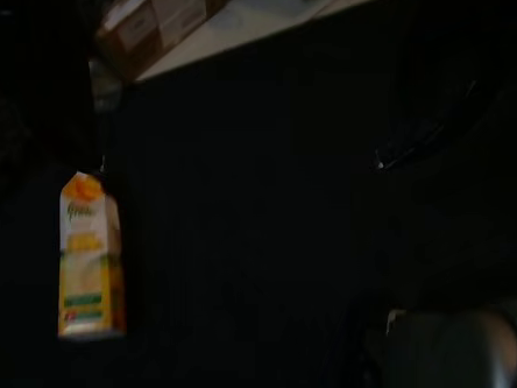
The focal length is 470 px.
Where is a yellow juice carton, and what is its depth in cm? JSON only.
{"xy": [91, 277], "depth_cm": 55.5}
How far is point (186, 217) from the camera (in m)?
0.651
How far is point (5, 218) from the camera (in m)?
0.697
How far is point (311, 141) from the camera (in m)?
0.662
